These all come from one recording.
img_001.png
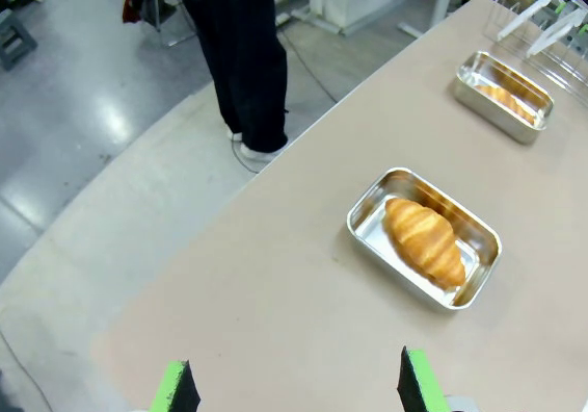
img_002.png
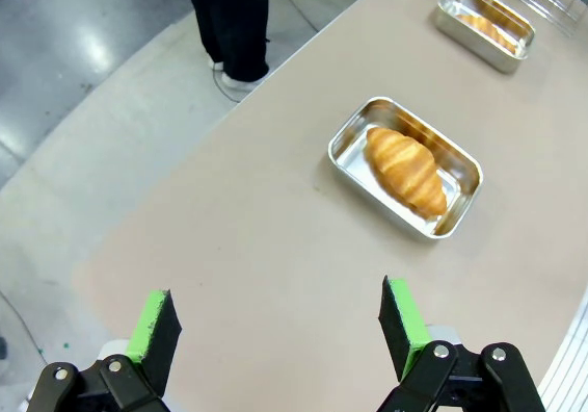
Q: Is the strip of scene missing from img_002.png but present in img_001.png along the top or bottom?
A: top
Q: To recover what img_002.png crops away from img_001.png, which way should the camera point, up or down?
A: up
